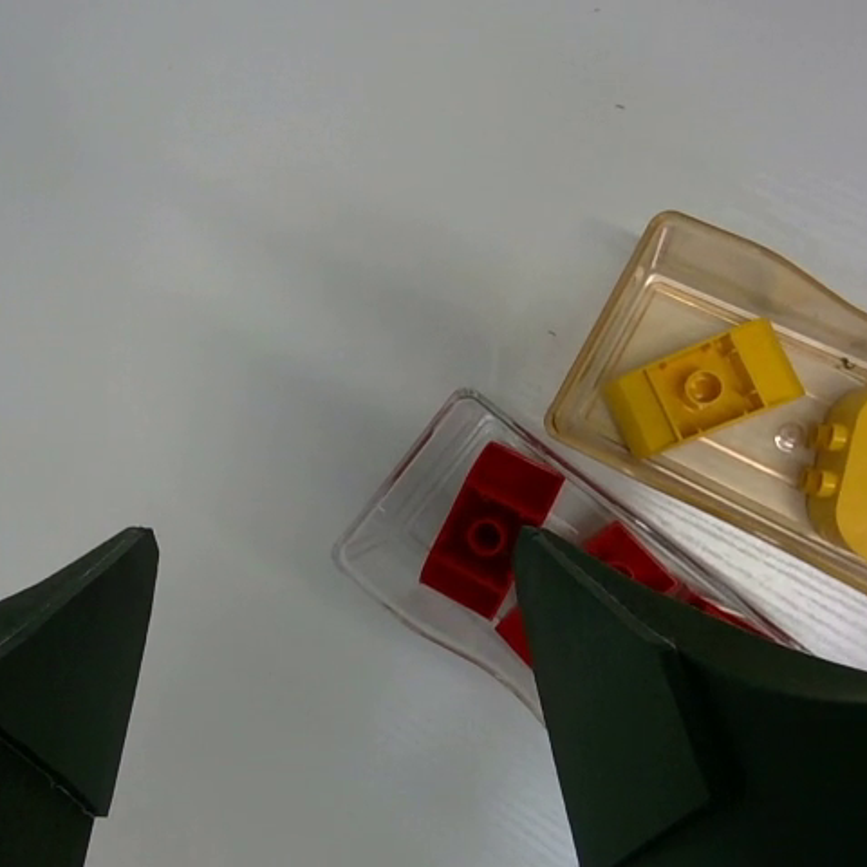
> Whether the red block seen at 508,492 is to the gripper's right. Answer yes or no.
yes
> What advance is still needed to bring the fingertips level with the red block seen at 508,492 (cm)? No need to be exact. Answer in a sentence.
Depth-wise, along the approach, the red block seen at 508,492 lies in front of the fingers by 7 centimetres.
